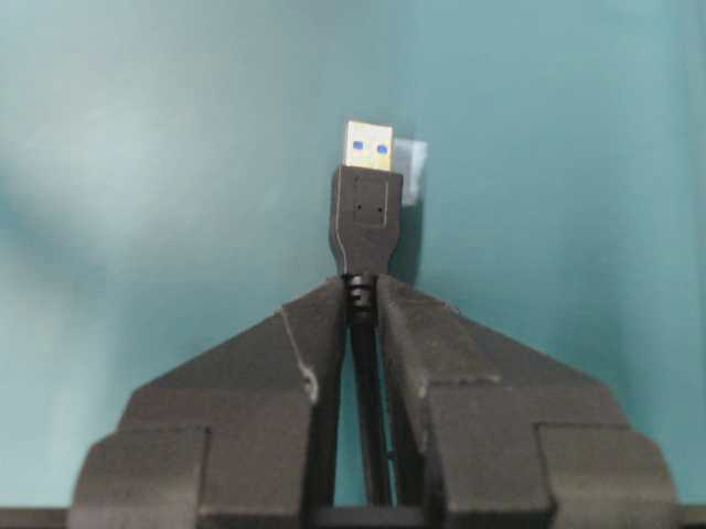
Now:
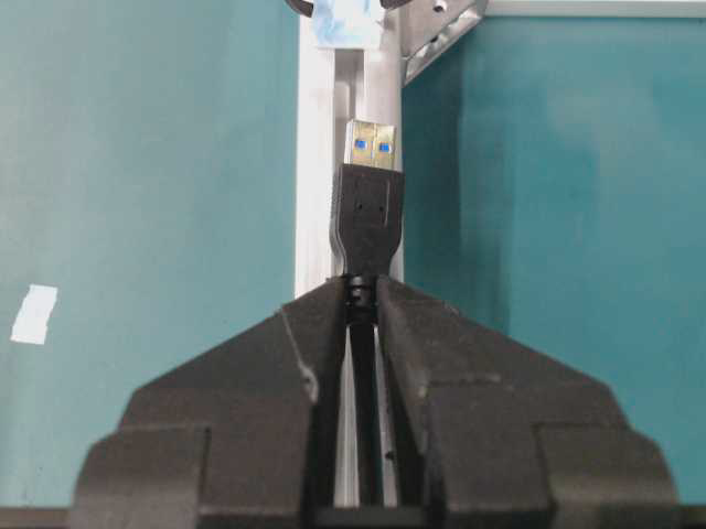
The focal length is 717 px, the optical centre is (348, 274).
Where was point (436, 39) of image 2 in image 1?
out of view
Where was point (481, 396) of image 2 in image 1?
on the gripper
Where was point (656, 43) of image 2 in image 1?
out of view
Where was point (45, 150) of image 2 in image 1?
out of view
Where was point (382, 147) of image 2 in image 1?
moved
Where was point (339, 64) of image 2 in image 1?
out of view
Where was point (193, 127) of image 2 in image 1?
out of view
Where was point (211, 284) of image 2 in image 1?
[613, 126]
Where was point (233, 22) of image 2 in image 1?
out of view
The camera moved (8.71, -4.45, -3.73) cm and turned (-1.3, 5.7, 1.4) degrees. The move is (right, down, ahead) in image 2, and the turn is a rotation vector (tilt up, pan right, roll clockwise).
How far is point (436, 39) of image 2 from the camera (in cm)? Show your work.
In image 1: out of view, so can't triangulate
Depth by eye: about 22.4 cm
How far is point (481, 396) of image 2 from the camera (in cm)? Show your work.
In image 1: it moves with the camera, so can't triangulate
Depth by eye: about 8.1 cm
